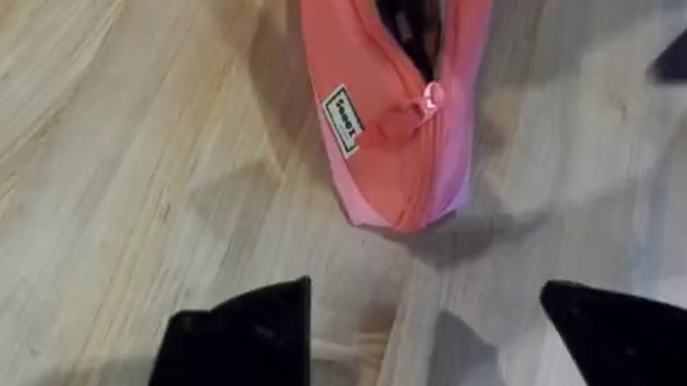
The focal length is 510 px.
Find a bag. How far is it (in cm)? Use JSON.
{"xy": [393, 90], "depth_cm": 24.7}
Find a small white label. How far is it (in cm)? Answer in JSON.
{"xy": [339, 111], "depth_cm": 29.1}
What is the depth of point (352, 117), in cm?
28.2
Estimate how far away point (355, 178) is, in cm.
29.4
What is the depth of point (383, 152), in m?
0.267
